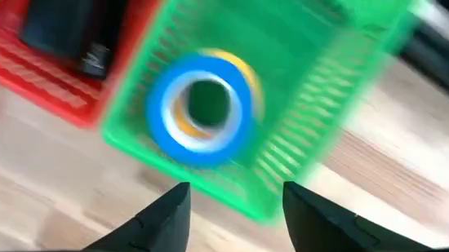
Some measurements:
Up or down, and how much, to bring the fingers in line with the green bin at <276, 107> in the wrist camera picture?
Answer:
Just 0.014 m up.
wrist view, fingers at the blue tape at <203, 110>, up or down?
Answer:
Move the hand up.
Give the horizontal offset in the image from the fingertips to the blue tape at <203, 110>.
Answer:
Close to 0.019 m to the left.
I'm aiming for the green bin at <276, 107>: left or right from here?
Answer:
Easy: right.
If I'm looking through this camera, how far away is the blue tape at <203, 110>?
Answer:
Around 0.193 m.
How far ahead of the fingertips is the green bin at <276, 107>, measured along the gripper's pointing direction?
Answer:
I'd say 0.100 m.
